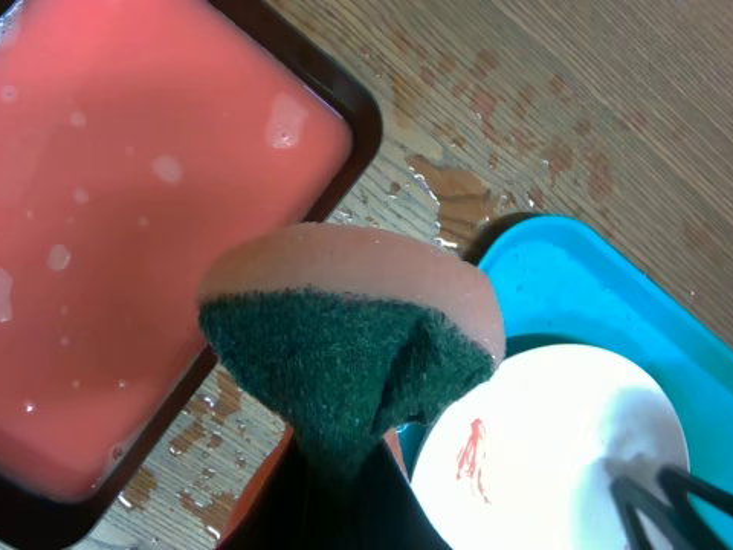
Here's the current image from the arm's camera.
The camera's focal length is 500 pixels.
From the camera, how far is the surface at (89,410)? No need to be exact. The camera is 0.25 metres from the surface at (89,410).
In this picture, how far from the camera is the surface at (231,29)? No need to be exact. Approximately 0.25 metres.
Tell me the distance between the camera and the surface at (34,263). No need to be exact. 0.24 metres.
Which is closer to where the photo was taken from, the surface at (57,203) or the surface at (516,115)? The closer one is the surface at (57,203).
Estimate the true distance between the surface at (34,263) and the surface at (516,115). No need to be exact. About 0.28 metres.
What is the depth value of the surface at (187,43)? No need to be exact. 0.25 metres.
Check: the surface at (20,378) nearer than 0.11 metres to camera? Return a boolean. False
